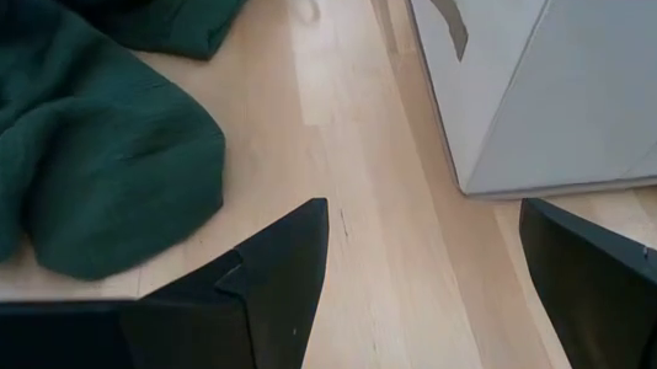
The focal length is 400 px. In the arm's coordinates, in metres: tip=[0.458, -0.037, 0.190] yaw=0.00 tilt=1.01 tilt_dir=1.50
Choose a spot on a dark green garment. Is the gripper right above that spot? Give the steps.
Dark green garment: pixel (111, 142)
Going straight down, the gripper lands at: (369, 358)
Error right in the image ≈ -0.186 m
Error up in the image ≈ 0.118 m
Image right, in the arm's axes = (cos(yaw), sin(yaw)) = (cos(0.00), sin(0.00)) = (1.000, 0.000)
Image up, in the arm's axes = (-sin(yaw), cos(yaw)) = (0.000, 1.000)
Move = error right * image right + error up * image up = -0.186 * (1.000, 0.000) + 0.118 * (0.000, 1.000) = (-0.186, 0.118) m
Goal = tip + move = (0.458, -0.037) + (-0.186, 0.118) = (0.272, 0.081) m
Length of the move = sqrt((-0.186)^2 + 0.118^2) = 0.220 m
Lined up (within 0.02 m)? 0.220 >= 0.02, so no
